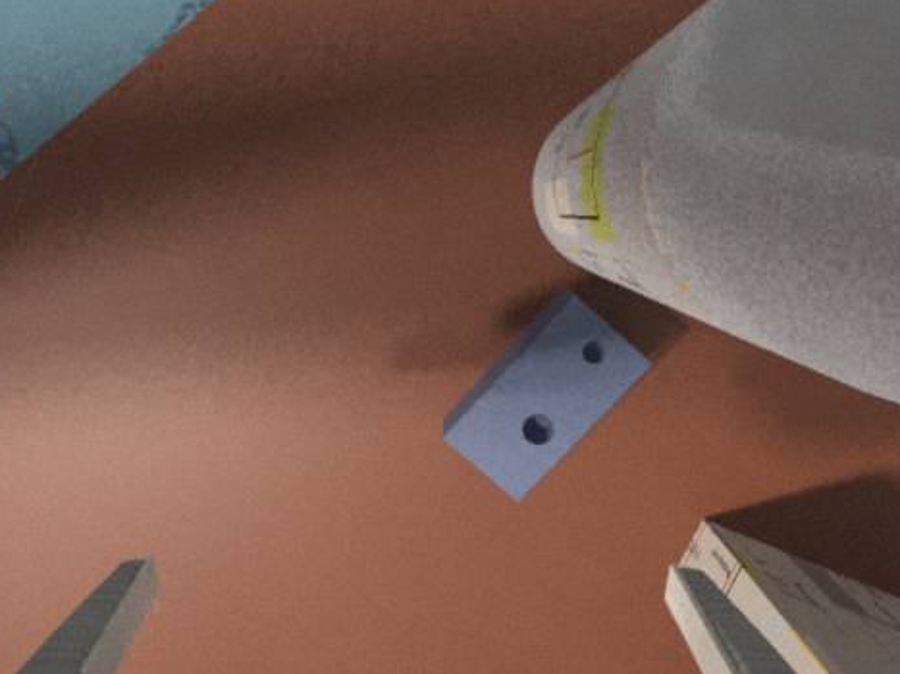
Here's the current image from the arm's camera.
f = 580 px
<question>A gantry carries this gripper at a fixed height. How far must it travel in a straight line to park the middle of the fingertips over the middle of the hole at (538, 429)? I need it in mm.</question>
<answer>~35 mm</answer>
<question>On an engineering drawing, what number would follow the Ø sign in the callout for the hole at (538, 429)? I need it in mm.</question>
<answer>~10 mm</answer>
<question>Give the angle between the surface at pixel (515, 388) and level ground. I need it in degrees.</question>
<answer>~0°</answer>
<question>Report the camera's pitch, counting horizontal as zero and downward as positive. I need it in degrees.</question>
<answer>~77°</answer>
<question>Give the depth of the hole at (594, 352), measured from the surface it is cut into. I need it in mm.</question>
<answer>~6 mm</answer>
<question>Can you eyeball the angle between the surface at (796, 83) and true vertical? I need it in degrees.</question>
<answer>~23°</answer>
